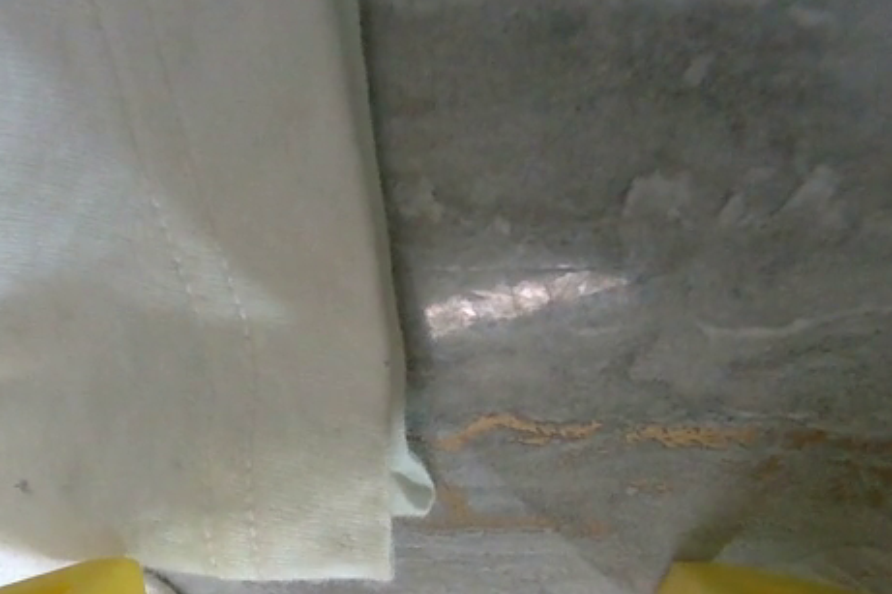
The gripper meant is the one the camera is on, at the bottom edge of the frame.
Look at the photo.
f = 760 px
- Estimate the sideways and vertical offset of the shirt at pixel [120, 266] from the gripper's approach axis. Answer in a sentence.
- To center the shirt at pixel [120, 266] on the tool axis, the gripper moves 3.1 centimeters to the left and 4.0 centimeters up.
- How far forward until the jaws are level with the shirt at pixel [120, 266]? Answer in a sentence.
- Along the gripper's pointing direction, the shirt at pixel [120, 266] lies ahead of the fingertips by 0.8 centimeters.
